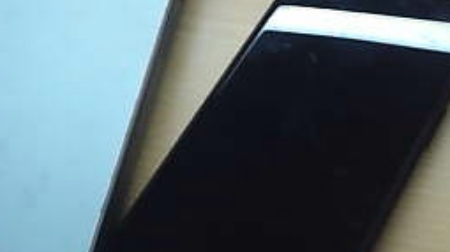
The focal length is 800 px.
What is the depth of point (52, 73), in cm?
32.6
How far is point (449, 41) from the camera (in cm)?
30.9
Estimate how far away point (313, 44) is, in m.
0.32
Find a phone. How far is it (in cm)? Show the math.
Pixel: (246, 240)
Opposite edges: (202, 106), (392, 203)
Span in the image = sqrt((392 - 202)**2 + (203 - 106)**2) = 213 px
Actual span ~ 7.8 cm
Depth = focal length * actual span / span in the image = 800 * 7.8 / 213 = 29.3 cm
